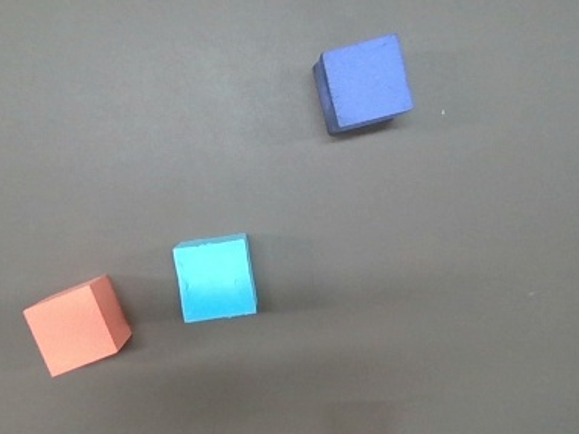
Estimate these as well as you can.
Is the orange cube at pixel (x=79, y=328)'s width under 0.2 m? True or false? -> true
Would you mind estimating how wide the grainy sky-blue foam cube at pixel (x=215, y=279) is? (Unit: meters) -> 0.058 m
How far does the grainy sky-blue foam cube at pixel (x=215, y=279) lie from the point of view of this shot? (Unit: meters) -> 0.469 m
